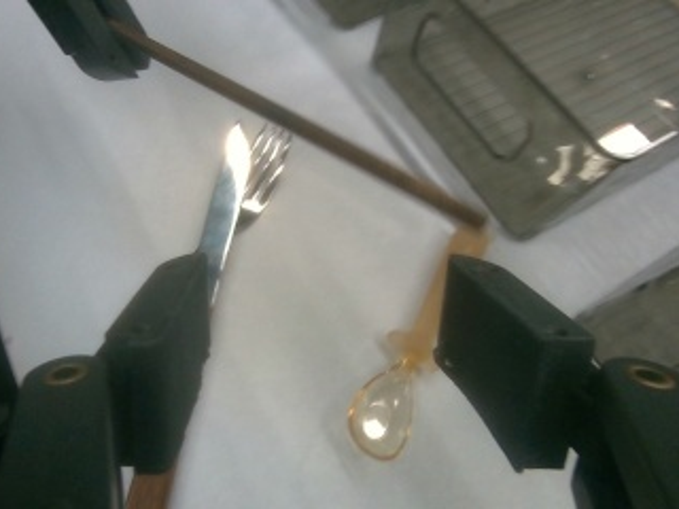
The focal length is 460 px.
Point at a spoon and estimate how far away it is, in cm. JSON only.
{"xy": [378, 414], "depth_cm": 20.5}
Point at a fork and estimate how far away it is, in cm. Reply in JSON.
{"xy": [270, 147], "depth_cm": 26.3}
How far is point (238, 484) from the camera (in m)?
0.190
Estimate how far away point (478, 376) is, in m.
0.085
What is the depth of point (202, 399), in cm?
20.3
